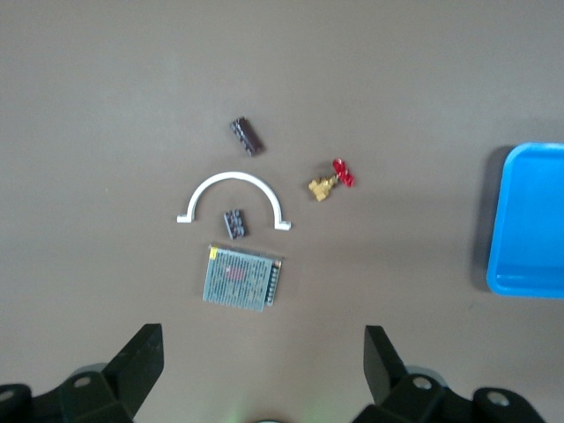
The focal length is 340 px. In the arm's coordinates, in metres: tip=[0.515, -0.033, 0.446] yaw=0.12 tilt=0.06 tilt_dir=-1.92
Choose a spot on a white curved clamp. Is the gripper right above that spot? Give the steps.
White curved clamp: at (280, 225)
Spot straight below the gripper: (286, 213)
Gap right in the image ≈ -0.010 m
Gap up in the image ≈ -0.018 m
Image right, in the arm's axes = (cos(yaw), sin(yaw)) = (cos(0.12), sin(0.12)) = (0.993, 0.120)
Image up, in the arm's axes = (-sin(yaw), cos(yaw)) = (-0.120, 0.993)
Move = gap right × image right + gap up × image up = -0.010 × (0.993, 0.120) + (-0.018) × (-0.120, 0.993) = (-0.008, -0.019) m
Target = tip + move = (0.515, -0.033) + (-0.008, -0.019) = (0.507, -0.052) m
Length of the move = √((-0.008)² + (-0.019)²) = 0.021 m
Lined up (within 0.02 m)? 0.021 ≥ 0.02, so no
